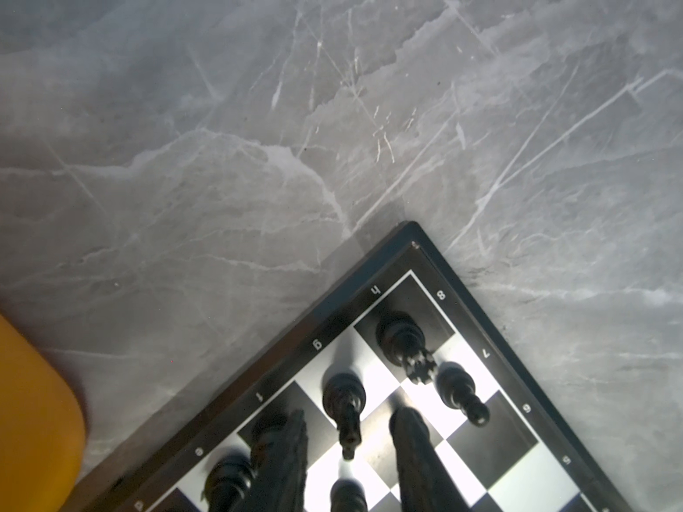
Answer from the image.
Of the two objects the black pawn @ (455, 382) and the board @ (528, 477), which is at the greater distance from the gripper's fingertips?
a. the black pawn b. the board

b. the board

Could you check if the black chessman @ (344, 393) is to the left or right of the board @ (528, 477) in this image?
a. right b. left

b. left

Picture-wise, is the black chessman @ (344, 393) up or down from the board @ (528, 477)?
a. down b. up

b. up

